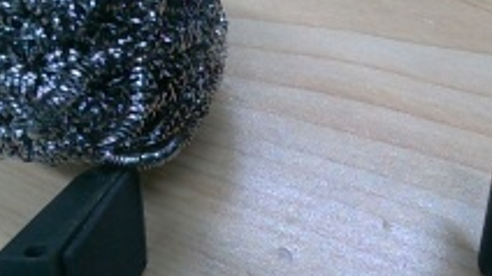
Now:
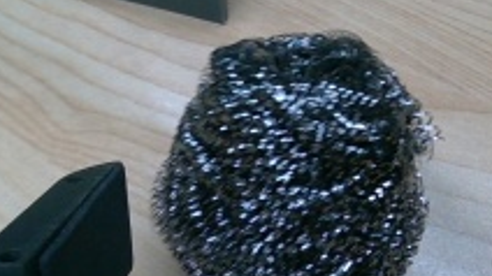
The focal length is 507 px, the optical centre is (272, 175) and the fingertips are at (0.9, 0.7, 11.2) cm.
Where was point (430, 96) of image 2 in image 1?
out of view
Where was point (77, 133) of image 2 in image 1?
out of view
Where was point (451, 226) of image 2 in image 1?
[287, 81]
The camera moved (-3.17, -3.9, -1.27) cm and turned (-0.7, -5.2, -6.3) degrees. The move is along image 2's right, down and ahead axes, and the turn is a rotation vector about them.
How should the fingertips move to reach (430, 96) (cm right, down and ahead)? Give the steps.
In image 1: out of view, so can't triangulate
Depth by eye ~ 16.2 cm
Right of the camera = (x - centre x) * depth / focal length = (430 - 272) * 16.2 / 507 = 5.0 cm
Down from the camera = (y - centre y) * depth / focal length = (96 - 175) * 16.2 / 507 = -2.5 cm
Offset = (right, down, depth) - fingertips = (5.0, -2.5, 16.2) - (0.9, 0.7, 11.2) = (4.1, -3.2, 5.0) cm
Would the fingertips close on that exact spot? no
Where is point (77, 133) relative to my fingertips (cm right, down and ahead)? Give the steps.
In image 1: out of view, so can't triangulate
Depth by eye ~ 15.9 cm
Right of the camera = (x - centre x) * depth / focal length = (77 - 272) * 15.9 / 507 = -6.1 cm
Down from the camera = (y - centre y) * depth / focal length = (133 - 175) * 15.9 / 507 = -1.3 cm
Offset = (right, down, depth) - fingertips = (-6.1, -1.3, 15.9) - (0.9, 0.7, 11.2) = (-7.0, -2.0, 4.7) cm
Would the fingertips close on that exact spot? no
